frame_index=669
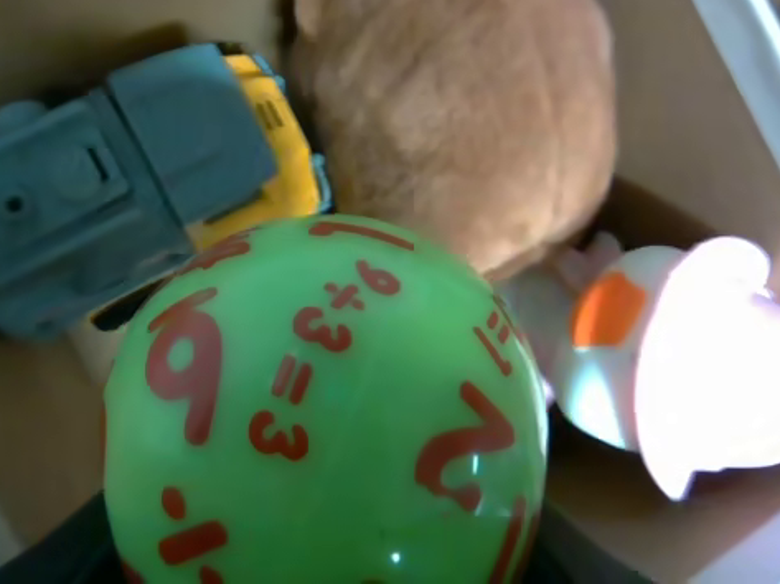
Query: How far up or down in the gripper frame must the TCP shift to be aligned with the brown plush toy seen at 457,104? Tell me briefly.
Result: Looks like 56 mm up.
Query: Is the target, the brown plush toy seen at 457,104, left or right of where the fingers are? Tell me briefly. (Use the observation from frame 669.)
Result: Should be right.
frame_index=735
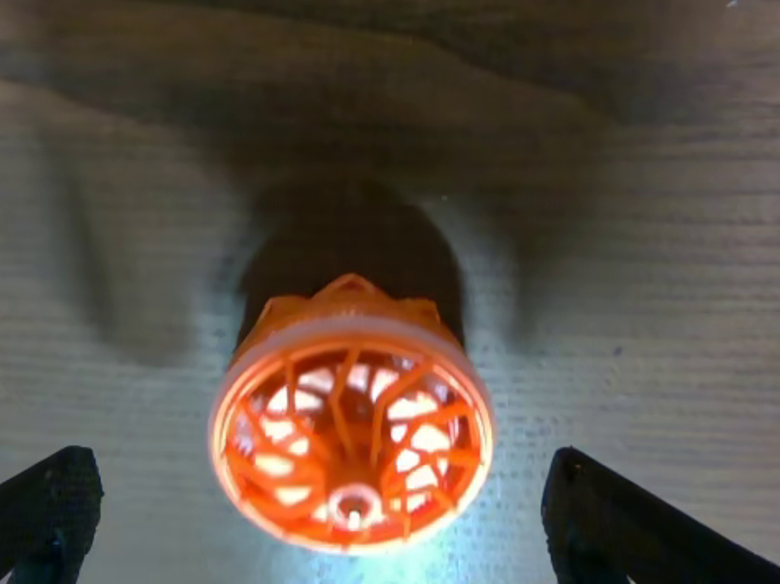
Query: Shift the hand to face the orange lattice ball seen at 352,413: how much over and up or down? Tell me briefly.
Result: Just 7 mm right and 15 mm up.
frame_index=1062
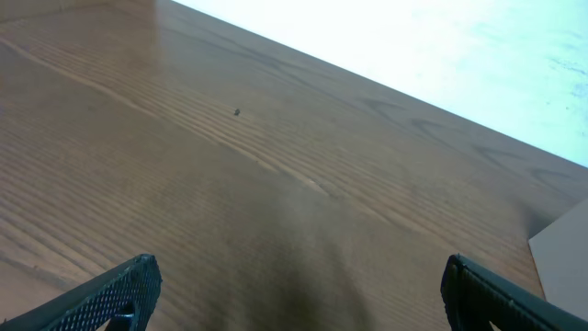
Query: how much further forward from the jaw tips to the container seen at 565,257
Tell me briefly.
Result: Still 156 mm.
